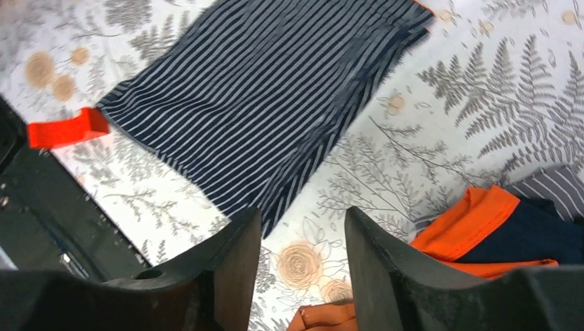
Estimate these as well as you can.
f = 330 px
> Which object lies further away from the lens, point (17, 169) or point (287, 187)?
point (17, 169)
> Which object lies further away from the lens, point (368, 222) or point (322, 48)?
point (322, 48)
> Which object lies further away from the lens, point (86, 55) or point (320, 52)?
point (86, 55)
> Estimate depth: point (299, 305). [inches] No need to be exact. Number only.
11
